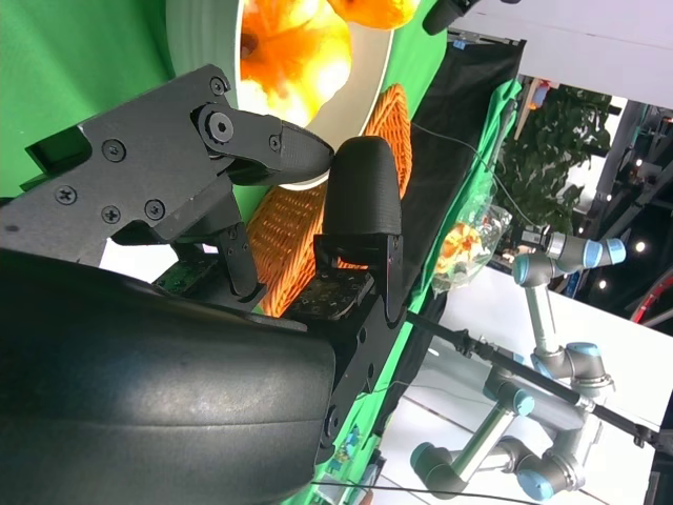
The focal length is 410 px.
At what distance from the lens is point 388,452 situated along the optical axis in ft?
5.29

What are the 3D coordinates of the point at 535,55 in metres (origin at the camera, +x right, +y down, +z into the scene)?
(0.991, -1.008, 2.070)

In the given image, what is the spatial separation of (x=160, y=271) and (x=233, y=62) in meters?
0.20

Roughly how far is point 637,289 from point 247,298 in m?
5.34

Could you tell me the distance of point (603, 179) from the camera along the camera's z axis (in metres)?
4.57

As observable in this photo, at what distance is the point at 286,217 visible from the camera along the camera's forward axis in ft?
1.28

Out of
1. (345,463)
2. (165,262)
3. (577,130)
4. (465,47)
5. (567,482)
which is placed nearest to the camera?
(165,262)

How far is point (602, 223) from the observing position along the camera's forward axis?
4.53 meters

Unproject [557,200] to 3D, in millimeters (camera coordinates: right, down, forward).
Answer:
(1760, -421, 3309)

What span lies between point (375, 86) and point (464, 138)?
0.72m

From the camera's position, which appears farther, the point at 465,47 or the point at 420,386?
the point at 420,386

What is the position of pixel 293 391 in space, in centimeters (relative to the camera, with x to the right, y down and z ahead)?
(-1.1, 3.1, 8.9)

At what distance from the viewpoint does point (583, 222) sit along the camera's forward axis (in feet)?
14.99

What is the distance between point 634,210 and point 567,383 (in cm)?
396.0

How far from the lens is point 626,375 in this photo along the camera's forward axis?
5.188ft

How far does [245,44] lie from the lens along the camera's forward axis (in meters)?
0.24

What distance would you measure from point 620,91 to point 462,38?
58.13 inches

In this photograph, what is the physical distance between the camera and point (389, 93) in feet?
1.33

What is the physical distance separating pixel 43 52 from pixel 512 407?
4.431 feet

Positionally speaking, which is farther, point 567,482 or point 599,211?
point 599,211

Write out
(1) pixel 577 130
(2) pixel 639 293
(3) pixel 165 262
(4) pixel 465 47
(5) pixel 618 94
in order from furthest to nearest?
(2) pixel 639 293 > (1) pixel 577 130 > (5) pixel 618 94 > (4) pixel 465 47 > (3) pixel 165 262

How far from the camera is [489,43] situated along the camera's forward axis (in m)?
1.06

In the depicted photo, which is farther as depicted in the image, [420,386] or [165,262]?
[420,386]
